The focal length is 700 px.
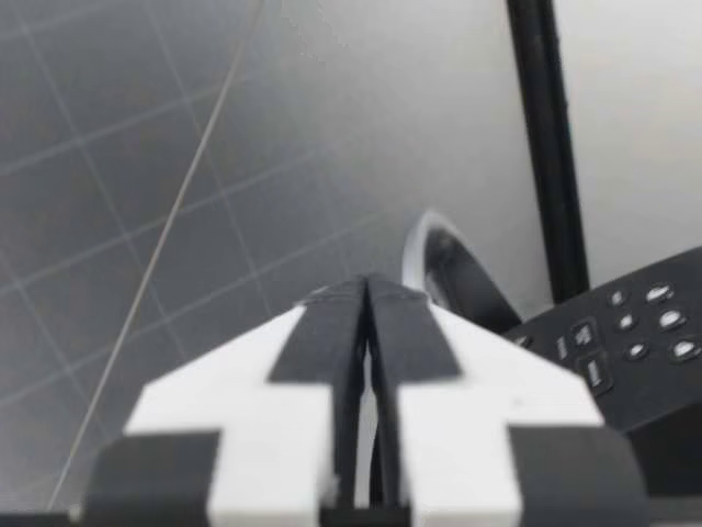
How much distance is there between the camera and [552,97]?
1.324 ft

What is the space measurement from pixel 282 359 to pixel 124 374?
287mm

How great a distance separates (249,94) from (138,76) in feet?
0.167

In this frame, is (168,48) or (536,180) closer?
(168,48)

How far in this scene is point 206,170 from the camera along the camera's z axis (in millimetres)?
330

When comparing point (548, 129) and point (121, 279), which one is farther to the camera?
point (548, 129)

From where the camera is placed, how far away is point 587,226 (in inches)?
17.83

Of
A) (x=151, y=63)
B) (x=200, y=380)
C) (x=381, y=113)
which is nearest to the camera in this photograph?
(x=200, y=380)

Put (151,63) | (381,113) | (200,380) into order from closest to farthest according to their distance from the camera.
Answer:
(200,380)
(151,63)
(381,113)

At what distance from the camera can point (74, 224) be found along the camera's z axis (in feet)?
1.006

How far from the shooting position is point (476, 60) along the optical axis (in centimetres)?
38.9

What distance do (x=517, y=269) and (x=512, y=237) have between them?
0.023m

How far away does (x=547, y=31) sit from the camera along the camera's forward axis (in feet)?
1.270

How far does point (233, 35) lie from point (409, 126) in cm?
10.8

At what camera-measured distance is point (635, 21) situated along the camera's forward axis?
1.193 ft

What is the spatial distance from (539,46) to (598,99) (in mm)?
49

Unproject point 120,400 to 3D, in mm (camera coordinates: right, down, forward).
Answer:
(-123, 68, 340)

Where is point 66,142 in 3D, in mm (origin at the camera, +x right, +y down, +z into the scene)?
(-130, -50, 296)

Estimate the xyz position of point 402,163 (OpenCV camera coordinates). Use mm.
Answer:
(16, -53, 383)

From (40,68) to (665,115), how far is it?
313mm

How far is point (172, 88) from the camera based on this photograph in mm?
311

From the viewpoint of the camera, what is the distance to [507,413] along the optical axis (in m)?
0.063

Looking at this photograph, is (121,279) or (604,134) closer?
(121,279)
